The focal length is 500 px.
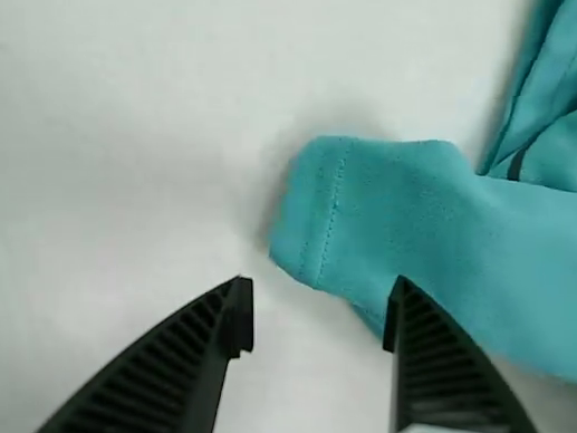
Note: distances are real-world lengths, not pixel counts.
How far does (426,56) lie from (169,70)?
0.088m

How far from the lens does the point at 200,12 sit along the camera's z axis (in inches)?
6.65

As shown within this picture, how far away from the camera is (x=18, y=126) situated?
176 mm

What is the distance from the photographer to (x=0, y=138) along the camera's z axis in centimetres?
17.7

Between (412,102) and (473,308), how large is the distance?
7.2 cm

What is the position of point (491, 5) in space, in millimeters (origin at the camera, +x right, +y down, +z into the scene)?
(67, -70, 169)

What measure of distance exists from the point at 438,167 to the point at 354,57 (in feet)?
0.156

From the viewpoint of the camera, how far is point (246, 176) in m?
0.179

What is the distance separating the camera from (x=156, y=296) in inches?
7.38

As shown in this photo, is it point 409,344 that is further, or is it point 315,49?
point 315,49

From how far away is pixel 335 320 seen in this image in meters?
0.189

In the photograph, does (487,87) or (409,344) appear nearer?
(409,344)

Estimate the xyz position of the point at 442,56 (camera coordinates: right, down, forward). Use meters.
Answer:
(0.052, -0.054, 0.172)

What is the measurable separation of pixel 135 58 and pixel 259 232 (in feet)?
0.241

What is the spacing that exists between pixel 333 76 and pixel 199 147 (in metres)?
0.053

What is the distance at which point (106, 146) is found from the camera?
0.581 feet

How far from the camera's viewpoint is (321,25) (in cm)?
17.0

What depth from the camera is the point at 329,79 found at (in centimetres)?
17.3

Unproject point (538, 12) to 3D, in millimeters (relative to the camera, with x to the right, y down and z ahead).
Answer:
(82, -67, 169)

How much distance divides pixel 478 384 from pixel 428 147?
0.281 ft
